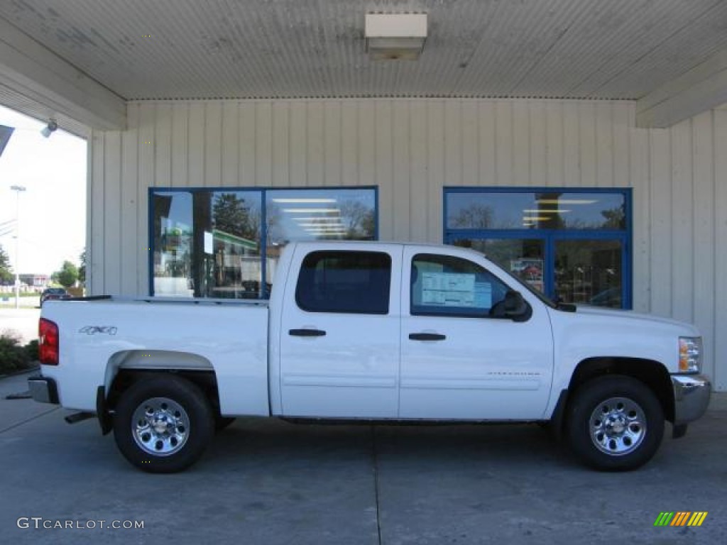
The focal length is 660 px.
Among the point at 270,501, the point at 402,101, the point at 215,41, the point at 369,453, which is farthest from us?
the point at 402,101

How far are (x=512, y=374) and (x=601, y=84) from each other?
548cm

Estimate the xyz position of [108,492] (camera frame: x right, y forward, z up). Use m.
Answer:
(-2.08, 5.34, -1.79)

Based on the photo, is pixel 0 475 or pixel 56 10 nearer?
pixel 0 475

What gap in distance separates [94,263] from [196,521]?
6486 mm

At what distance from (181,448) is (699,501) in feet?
14.1

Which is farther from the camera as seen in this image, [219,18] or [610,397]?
[219,18]

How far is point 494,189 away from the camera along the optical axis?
9961 millimetres

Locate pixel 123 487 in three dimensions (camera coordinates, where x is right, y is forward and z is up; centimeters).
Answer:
(-201, 549, -179)

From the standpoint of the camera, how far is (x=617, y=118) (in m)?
9.99

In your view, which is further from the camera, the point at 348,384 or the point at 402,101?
the point at 402,101

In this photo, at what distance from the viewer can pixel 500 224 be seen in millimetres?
9992

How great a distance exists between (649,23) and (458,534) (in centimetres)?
584

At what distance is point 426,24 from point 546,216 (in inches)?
159

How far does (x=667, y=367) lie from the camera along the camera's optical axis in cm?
579

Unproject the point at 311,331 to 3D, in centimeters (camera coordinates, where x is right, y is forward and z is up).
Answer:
(-45, 570, -51)

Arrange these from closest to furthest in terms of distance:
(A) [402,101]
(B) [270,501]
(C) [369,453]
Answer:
(B) [270,501]
(C) [369,453]
(A) [402,101]

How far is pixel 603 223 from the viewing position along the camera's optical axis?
10.1m

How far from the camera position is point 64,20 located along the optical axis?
7.18m

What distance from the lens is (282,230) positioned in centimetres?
1018

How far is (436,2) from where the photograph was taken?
22.2 ft

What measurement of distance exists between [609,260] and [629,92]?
8.22 ft

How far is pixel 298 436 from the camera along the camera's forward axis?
23.9 feet
